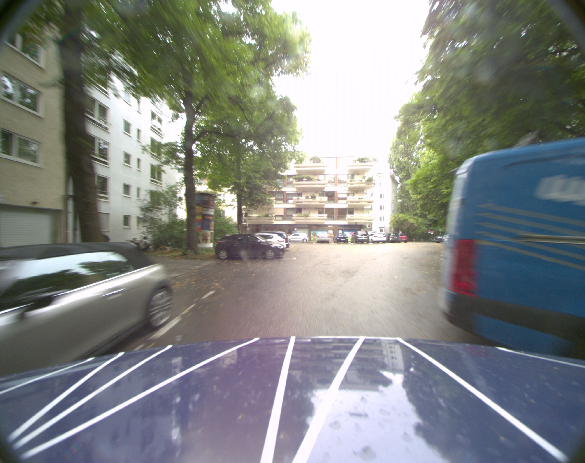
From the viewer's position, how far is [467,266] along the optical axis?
2.02m

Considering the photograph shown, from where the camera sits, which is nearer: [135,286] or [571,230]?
[571,230]

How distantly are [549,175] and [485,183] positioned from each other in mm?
407

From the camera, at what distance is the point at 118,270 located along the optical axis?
2836mm

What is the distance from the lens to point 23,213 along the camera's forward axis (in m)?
11.0

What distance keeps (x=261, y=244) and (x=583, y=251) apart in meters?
10.6

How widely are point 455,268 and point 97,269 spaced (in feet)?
13.9

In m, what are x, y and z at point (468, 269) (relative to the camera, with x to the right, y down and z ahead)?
(1.71, 0.35, 2.01)

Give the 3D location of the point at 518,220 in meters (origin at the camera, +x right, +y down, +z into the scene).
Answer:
(2.03, -0.12, 1.86)

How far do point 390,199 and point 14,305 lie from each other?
5492 centimetres

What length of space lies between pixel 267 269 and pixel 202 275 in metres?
2.59

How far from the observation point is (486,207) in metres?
1.99

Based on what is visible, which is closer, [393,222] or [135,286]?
[135,286]

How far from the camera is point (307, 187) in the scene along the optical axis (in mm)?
32792

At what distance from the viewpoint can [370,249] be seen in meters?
17.2

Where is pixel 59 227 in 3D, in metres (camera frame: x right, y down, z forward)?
(-14.24, -0.35, 12.49)

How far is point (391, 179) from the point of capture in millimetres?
49712

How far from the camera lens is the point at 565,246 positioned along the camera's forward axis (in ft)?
5.51

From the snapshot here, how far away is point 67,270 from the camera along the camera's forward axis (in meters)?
2.23

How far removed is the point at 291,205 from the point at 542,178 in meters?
32.8

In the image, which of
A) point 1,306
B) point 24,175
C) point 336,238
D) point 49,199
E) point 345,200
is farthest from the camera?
point 345,200

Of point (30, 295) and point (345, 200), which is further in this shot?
point (345, 200)

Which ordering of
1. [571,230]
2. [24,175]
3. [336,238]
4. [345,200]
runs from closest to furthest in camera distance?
[571,230] < [24,175] < [336,238] < [345,200]
